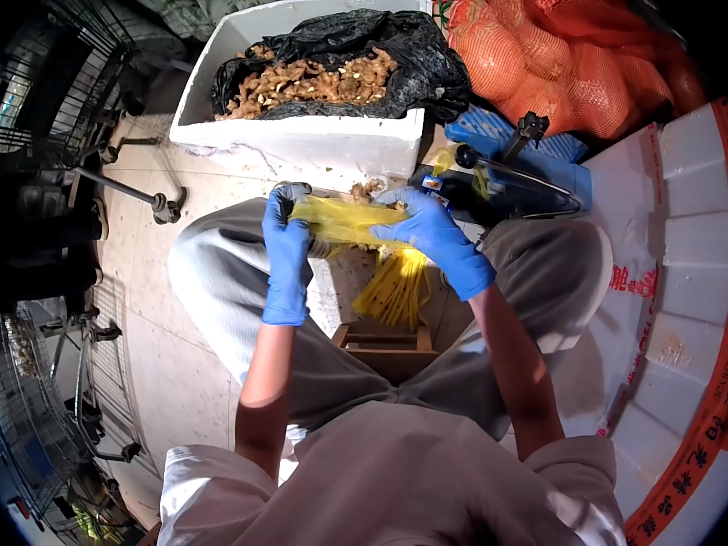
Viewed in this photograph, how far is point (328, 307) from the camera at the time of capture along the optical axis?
2.554 feet

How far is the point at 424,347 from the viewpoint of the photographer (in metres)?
0.581

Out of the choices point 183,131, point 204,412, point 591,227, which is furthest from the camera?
point 204,412

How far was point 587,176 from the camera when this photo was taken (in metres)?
0.412

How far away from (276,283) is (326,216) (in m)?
0.102

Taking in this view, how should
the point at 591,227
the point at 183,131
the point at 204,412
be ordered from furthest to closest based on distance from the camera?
the point at 204,412 → the point at 183,131 → the point at 591,227

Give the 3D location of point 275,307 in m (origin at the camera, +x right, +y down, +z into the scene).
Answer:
(-0.095, 0.037, 0.286)

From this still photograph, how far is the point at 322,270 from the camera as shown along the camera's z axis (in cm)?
77.2

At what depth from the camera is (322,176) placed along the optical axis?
0.765m

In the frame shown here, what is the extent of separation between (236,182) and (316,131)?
1.490ft

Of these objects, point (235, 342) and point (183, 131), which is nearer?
point (235, 342)

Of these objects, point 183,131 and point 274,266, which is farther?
point 183,131

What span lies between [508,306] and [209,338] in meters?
0.382

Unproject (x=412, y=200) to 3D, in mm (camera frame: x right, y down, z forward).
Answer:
(55, -82, 307)

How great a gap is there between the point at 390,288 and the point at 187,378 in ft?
2.742

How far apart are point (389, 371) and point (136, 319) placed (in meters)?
1.059

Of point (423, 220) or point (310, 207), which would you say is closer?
point (423, 220)

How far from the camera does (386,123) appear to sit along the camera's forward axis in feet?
1.445

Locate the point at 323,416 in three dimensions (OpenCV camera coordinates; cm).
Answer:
(-6.1, 21.7, 38.2)

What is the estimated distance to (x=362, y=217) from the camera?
1.103 ft

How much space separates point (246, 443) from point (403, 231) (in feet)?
1.024

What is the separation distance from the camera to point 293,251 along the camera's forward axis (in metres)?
0.290

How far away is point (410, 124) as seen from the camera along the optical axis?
44.0cm
